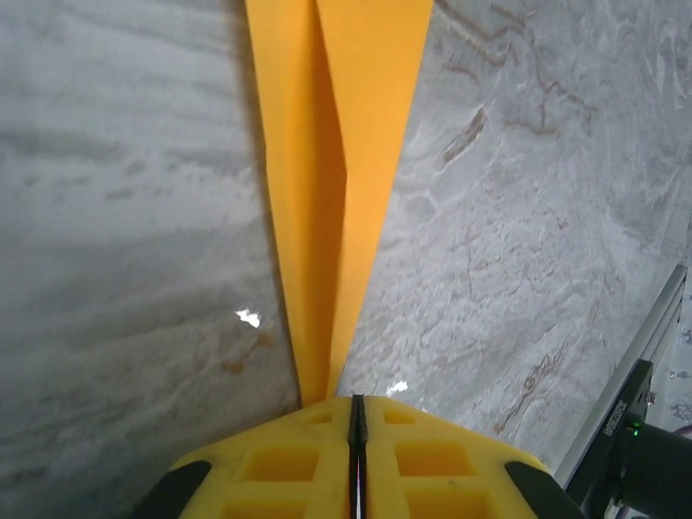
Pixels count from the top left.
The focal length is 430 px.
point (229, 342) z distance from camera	2.9 inches
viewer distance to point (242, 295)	2.9 inches
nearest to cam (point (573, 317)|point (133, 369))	point (133, 369)
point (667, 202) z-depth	14.1 inches
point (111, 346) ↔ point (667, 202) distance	17.0 inches
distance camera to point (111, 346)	2.3 inches
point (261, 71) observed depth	2.6 inches
